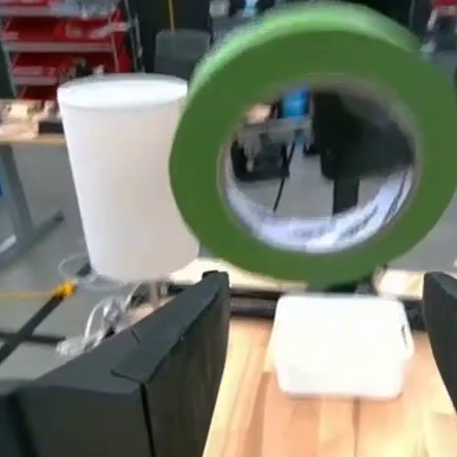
Q1. What is the projected distance from the fingertips to the green tape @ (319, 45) along the approach direction? Roughly is fine.
A1. I'd say 7 centimetres.

Q2. Figure out if the end effector must move up or down in its own image frame to point at the green tape.
A2. Up.

